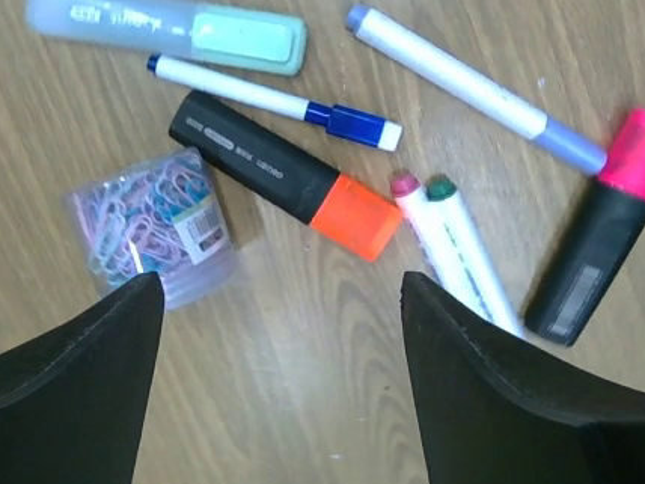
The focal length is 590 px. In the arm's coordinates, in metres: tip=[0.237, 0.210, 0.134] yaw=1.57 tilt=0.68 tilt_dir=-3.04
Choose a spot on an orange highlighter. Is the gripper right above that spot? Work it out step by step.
Orange highlighter: at (285, 175)
Spot straight below the gripper: (310, 208)
Error right in the picture ~ -0.010 m
Error up in the picture ~ 0.014 m
Picture right, in the arm's axes = (cos(yaw), sin(yaw)) = (cos(1.57), sin(1.57)) = (0.001, 1.000)
Picture up, in the arm's axes = (-sin(yaw), cos(yaw)) = (-1.000, 0.001)
Move = error right * picture right + error up * picture up = -0.010 * (0.001, 1.000) + 0.014 * (-1.000, 0.001) = (-0.014, -0.010) m
New position = tip + move = (0.237, 0.210) + (-0.014, -0.010) = (0.223, 0.200) m
Distance to move = sqrt((-0.014)**2 + (-0.010)**2) = 0.017 m
Lined up (within 0.02 m)? 0.017 < 0.02, so yes
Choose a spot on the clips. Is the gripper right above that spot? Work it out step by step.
Clips: at (152, 226)
Spot straight below the gripper: (310, 208)
Error right in the picture ~ -0.059 m
Error up in the picture ~ -0.002 m
Picture right, in the arm's axes = (cos(yaw), sin(yaw)) = (cos(1.57), sin(1.57)) = (0.001, 1.000)
Picture up, in the arm's axes = (-sin(yaw), cos(yaw)) = (-1.000, 0.001)
Move = error right * picture right + error up * picture up = -0.059 * (0.001, 1.000) + (-0.002) * (-1.000, 0.001) = (0.002, -0.059) m
New position = tip + move = (0.237, 0.210) + (0.002, -0.059) = (0.239, 0.151) m
Distance to move = sqrt(0.002**2 + (-0.059)**2) = 0.059 m
Lined up (within 0.02 m)? 0.059 >= 0.02, so no
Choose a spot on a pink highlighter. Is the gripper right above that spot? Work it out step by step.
Pink highlighter: at (611, 223)
Spot straight below the gripper: (310, 208)
Error right in the picture ~ 0.125 m
Error up in the picture ~ -0.007 m
Picture right, in the arm's axes = (cos(yaw), sin(yaw)) = (cos(1.57), sin(1.57)) = (0.001, 1.000)
Picture up, in the arm's axes = (-sin(yaw), cos(yaw)) = (-1.000, 0.001)
Move = error right * picture right + error up * picture up = 0.125 * (0.001, 1.000) + (-0.007) * (-1.000, 0.001) = (0.007, 0.125) m
New position = tip + move = (0.237, 0.210) + (0.007, 0.125) = (0.244, 0.335) m
Distance to move = sqrt(0.007**2 + 0.125**2) = 0.125 m
Lined up (within 0.02 m)? 0.125 >= 0.02, so no
